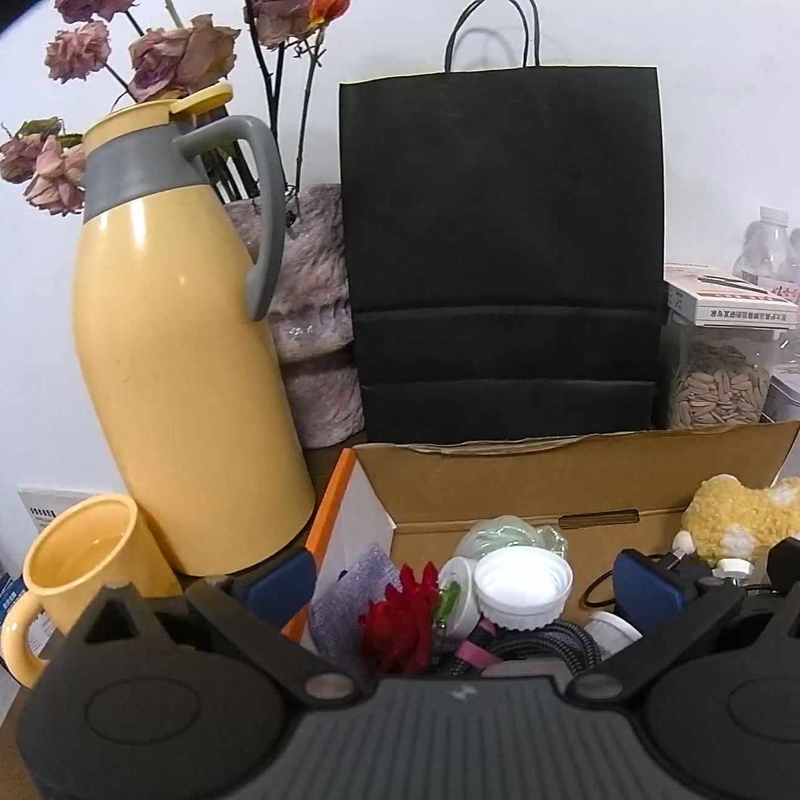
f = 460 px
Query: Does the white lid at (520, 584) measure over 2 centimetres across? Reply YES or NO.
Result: YES
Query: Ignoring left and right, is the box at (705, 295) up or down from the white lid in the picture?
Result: up
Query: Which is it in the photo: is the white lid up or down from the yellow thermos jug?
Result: down
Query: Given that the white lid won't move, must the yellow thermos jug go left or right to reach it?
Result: right
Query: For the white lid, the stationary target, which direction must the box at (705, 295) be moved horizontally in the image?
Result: left
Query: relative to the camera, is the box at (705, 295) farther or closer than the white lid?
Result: farther
